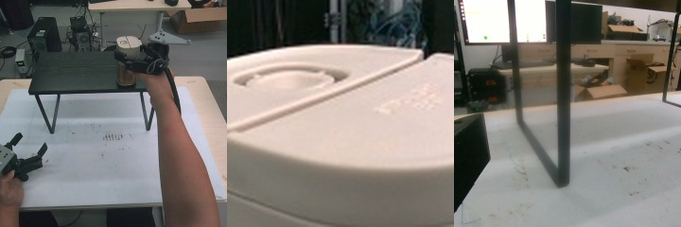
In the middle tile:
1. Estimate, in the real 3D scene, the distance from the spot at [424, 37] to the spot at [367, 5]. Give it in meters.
0.427 meters
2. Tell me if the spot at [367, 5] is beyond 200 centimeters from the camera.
yep
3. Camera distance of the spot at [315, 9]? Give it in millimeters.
2349 millimeters
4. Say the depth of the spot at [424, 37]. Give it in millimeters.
2404 millimeters
